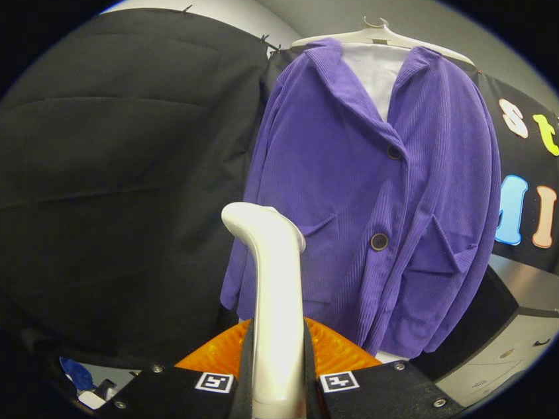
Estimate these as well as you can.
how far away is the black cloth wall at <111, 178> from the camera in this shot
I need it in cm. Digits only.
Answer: 53.3
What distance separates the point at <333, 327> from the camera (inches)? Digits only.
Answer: 9.4
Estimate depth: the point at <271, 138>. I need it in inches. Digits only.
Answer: 12.9
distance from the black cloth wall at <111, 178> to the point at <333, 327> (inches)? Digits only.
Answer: 29.0
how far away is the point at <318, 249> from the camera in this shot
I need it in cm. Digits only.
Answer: 27.1
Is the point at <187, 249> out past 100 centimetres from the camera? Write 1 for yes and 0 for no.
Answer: 0
